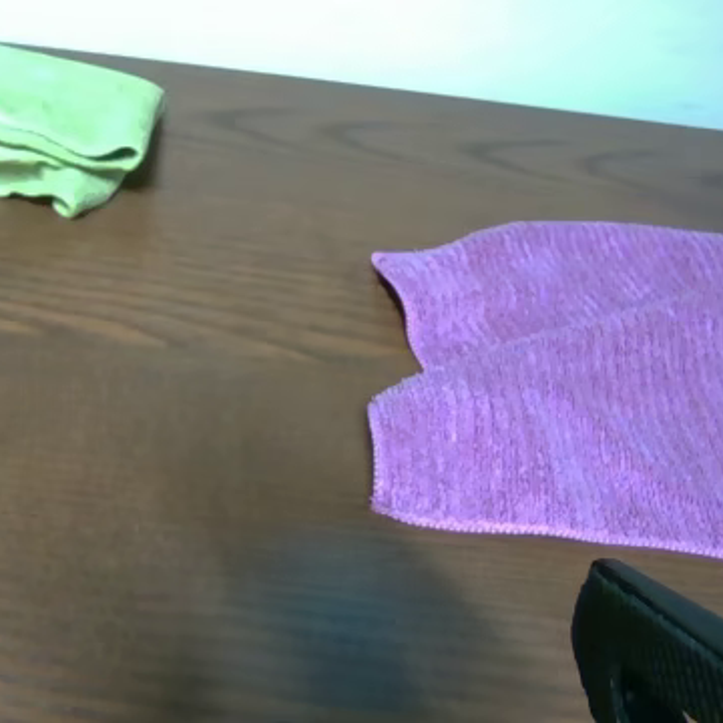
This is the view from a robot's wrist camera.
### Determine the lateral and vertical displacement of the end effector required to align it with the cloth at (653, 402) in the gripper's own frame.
19 centimetres right, then 9 centimetres down.

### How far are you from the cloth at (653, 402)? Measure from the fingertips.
30 centimetres.

